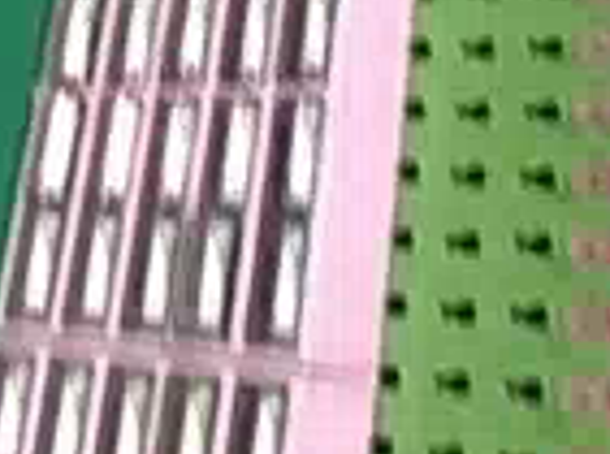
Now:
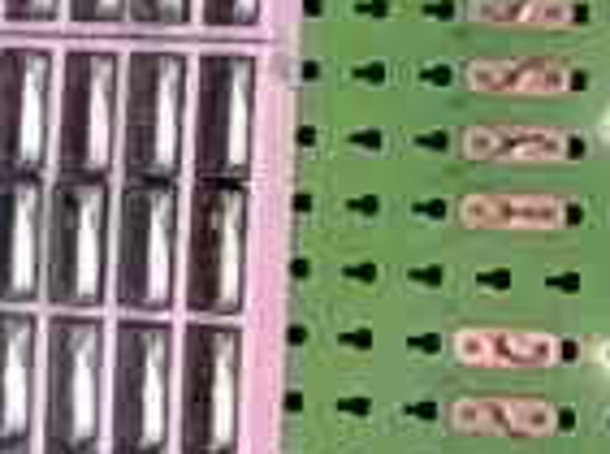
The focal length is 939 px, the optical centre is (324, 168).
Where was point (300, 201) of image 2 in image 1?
out of view
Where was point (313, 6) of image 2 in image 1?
[398, 306]
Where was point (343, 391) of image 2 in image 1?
out of view
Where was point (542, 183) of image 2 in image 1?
out of view
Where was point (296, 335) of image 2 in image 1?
out of view
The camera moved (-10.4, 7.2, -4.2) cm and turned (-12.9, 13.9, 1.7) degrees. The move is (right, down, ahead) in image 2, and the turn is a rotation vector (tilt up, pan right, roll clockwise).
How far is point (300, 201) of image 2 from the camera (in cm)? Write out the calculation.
In image 1: out of view, so can't triangulate
Depth ≈ 70.9 cm
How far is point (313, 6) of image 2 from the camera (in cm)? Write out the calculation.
In image 1: (398, 306)
Lens distortion: small
Without the rotation = (398, 306) rotated by (12.9, -13.9, -1.7) degrees = (169, 94)
Shift in x = 169 − 313 = -144 px
Pixels from centre = 169 − 324 = -155 px
Depth = (focal length × move right − pixels from centre × move ahead) ÷ shift = (939 × (-10.4) − (-155) × (-4.2)) ÷ (-144) = (-9765.6 − 651) ÷ (-144) = -10416.6 ÷ (-144) = 72.3 cm
